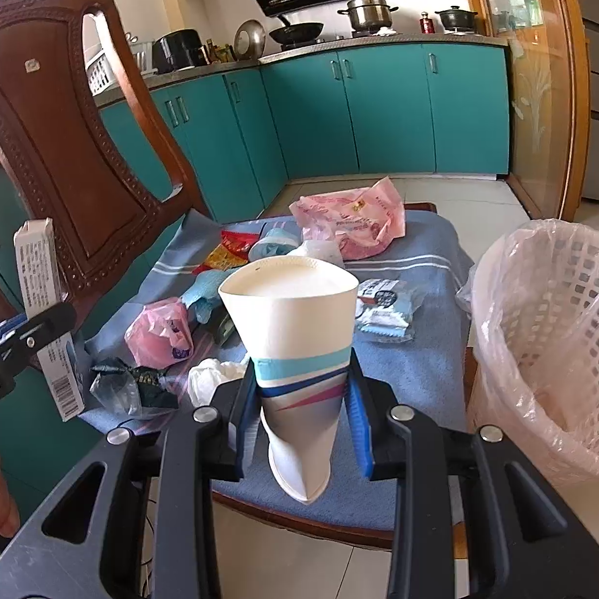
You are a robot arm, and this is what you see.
1. Can you tell whether the pink plastic bag is broader than 0.064 m?
(A) No (B) Yes
(B) Yes
2. Quick check: how far is the red snack wrapper at pixel (227, 253) from the carved wooden chair at pixel (66, 161)?
(A) 0.268 m (B) 0.158 m
(A) 0.268 m
3. the depth at the crumpled white tissue?
(A) 0.430 m (B) 0.206 m
(B) 0.206 m
